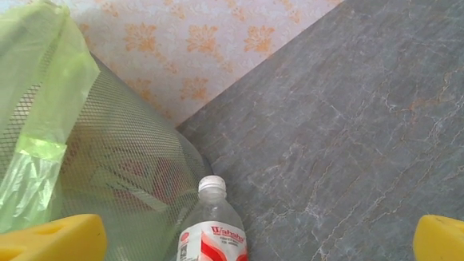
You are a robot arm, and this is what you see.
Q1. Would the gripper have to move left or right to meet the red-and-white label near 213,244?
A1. That's left.

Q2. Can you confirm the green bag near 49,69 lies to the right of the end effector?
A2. no

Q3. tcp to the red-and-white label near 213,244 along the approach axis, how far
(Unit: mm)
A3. That'd be 137 millimeters.

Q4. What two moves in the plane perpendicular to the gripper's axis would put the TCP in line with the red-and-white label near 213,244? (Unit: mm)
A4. The gripper should go 42 millimeters left and 165 millimeters down.

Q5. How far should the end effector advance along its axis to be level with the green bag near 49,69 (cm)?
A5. That'd be 16.4 centimeters.

